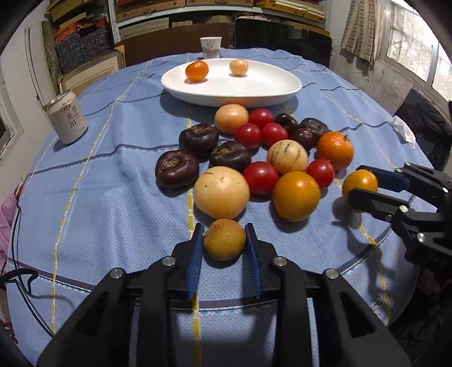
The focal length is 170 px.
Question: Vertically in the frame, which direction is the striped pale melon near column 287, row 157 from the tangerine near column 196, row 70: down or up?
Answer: Down.

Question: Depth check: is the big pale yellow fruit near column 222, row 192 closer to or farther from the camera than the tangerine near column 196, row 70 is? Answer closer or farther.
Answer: Closer.

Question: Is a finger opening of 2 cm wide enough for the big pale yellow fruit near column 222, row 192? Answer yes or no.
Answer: No.

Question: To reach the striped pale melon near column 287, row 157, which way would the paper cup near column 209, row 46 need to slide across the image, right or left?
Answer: Right.

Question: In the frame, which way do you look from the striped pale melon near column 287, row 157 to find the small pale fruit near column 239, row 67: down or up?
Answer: Up.

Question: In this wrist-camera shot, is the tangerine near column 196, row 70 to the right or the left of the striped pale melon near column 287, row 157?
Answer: Left.

